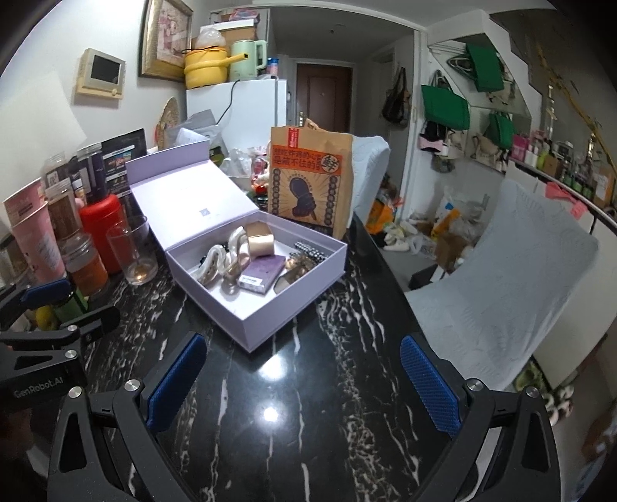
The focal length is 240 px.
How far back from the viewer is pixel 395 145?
204.7cm

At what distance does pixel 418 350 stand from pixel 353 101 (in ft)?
13.47

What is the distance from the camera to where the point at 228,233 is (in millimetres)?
451

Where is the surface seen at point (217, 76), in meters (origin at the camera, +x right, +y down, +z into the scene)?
(-0.415, -0.897, 0.820)

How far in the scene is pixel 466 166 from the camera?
5.728 feet

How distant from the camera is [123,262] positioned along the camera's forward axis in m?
0.33

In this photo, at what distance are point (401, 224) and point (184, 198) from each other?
6.487ft

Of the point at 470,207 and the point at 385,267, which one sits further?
the point at 470,207

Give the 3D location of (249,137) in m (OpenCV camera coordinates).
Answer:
(-0.265, -0.615, 1.025)

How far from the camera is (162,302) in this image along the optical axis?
337 millimetres

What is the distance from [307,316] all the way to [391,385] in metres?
0.15

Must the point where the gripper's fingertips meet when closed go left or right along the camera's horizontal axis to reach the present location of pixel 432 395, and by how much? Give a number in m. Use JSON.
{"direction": "right", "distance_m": 0.050}

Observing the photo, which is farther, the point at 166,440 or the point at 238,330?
the point at 238,330

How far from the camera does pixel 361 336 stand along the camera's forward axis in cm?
30.2

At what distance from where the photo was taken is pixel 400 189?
1964 millimetres

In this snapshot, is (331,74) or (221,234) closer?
(221,234)

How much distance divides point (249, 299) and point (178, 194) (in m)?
0.28

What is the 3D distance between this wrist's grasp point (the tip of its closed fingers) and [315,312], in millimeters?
212

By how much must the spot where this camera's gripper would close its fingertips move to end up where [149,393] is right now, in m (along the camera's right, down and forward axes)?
(-0.054, 0.008, -0.069)

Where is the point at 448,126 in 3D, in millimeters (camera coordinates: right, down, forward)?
(1150, -1091, 1401)

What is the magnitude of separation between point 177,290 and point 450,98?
2108 millimetres

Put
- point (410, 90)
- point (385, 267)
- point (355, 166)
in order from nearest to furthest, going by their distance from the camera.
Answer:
1. point (385, 267)
2. point (355, 166)
3. point (410, 90)

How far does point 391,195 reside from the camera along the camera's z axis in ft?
6.94

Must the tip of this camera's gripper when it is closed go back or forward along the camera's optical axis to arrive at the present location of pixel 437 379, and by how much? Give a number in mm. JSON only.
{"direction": "back", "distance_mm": 58}

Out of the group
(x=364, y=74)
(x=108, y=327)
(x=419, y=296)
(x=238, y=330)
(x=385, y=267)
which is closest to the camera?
(x=108, y=327)

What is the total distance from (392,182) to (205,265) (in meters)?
2.22

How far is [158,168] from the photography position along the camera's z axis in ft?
1.44
